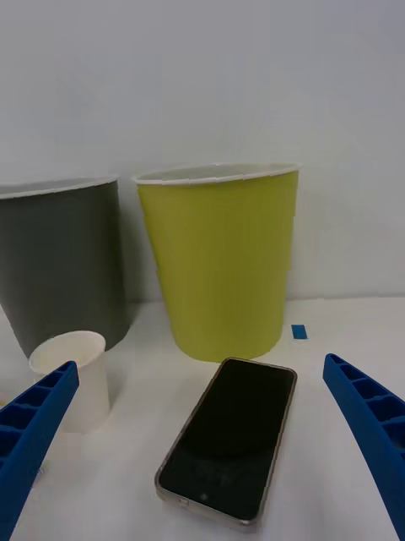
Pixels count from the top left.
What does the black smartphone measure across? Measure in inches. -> 3.0
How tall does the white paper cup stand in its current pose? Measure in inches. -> 3.2
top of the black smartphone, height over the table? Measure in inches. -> 1.6
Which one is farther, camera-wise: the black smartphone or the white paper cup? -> white paper cup
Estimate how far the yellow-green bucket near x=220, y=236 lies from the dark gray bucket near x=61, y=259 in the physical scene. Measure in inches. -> 7.6
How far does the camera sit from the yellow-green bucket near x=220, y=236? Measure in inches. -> 13.5
